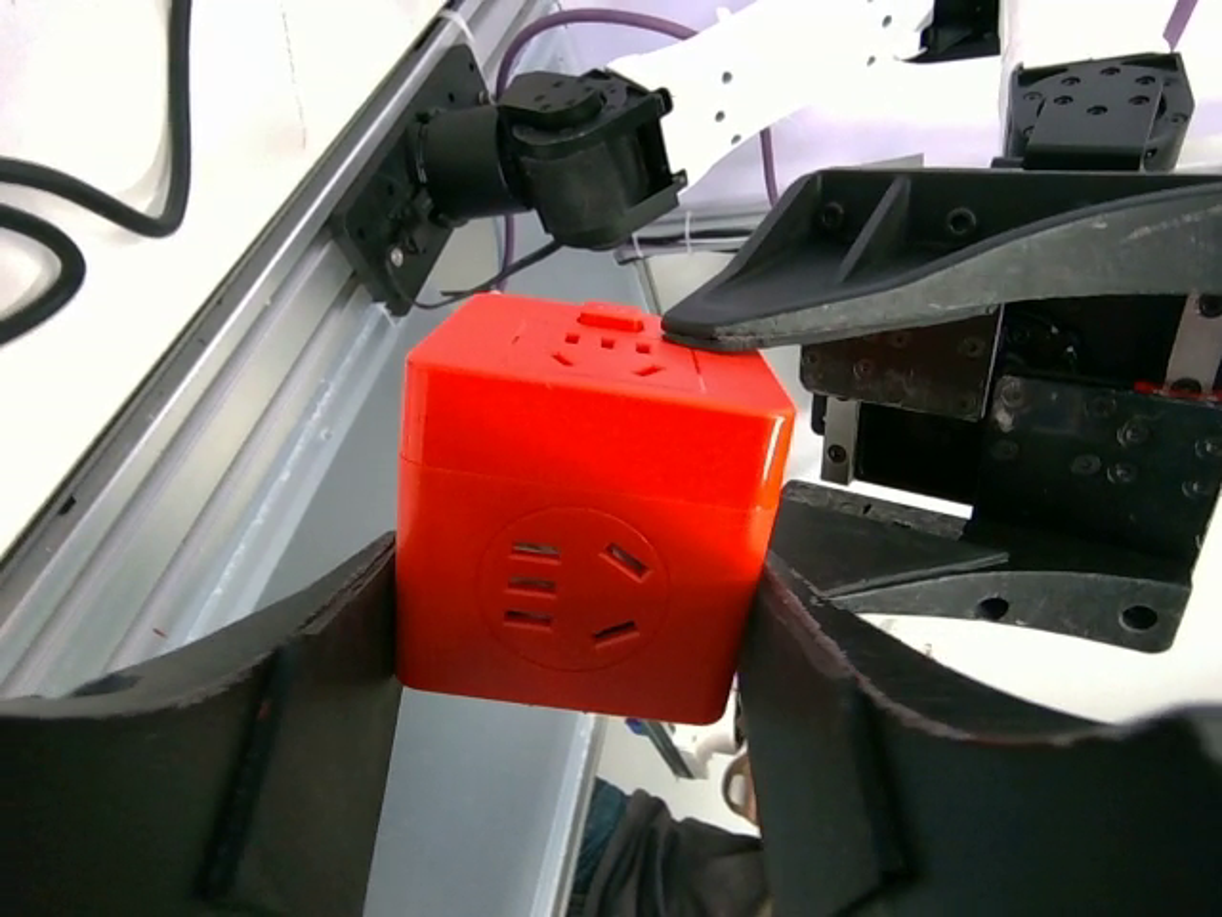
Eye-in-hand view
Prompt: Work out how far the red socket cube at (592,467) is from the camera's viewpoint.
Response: Somewhere near 11.3 centimetres.

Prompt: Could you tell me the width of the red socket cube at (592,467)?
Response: The red socket cube at (592,467): about 5.8 centimetres.

